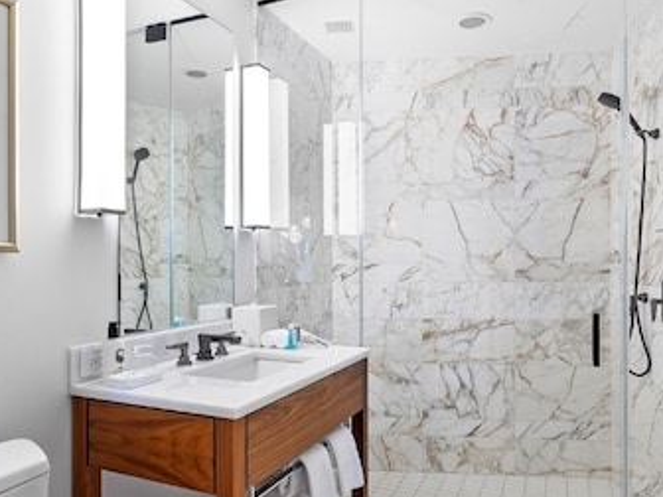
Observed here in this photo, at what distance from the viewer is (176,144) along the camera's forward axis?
83.1 inches

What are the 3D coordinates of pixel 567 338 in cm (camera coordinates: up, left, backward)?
(-44, -115, -302)

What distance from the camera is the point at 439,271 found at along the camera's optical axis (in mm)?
3146

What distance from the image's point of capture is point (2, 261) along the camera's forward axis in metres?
1.54

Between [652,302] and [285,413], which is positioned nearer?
[285,413]

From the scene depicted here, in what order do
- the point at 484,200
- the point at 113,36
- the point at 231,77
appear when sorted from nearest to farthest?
1. the point at 113,36
2. the point at 231,77
3. the point at 484,200

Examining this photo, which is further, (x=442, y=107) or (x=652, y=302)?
(x=442, y=107)

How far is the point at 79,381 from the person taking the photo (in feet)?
5.63

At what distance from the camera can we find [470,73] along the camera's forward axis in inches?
122

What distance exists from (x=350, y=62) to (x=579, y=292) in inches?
60.8

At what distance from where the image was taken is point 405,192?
3.16m

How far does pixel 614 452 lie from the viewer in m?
2.83

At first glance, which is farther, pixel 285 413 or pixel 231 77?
pixel 231 77

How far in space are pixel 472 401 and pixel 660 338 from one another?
0.96m

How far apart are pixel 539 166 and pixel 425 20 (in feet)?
2.92

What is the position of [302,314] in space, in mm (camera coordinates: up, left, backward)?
(-301, 129, -2788)

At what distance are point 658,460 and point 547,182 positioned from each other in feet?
4.34

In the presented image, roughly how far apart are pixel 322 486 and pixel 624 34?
1.89 m

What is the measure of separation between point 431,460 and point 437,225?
47.1 inches

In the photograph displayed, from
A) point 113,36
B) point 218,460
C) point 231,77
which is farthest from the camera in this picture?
point 231,77

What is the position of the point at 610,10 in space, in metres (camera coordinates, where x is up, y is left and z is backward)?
(0.98, -1.16, -2.63)

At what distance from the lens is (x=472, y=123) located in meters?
3.13

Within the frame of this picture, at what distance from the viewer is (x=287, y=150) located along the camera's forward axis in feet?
8.74
